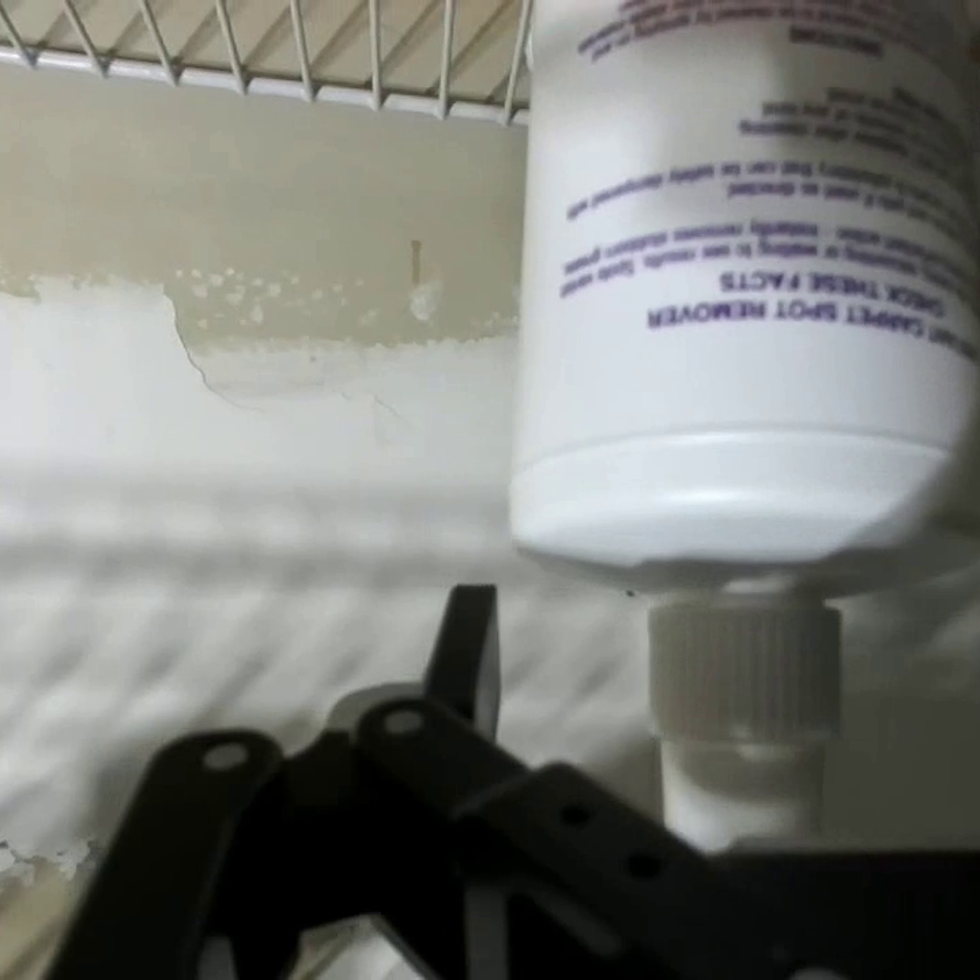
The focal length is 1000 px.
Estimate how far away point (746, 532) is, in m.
0.142
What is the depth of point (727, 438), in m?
0.137
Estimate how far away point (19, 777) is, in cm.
35.2
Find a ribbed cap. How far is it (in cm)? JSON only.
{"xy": [743, 651], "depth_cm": 15.6}
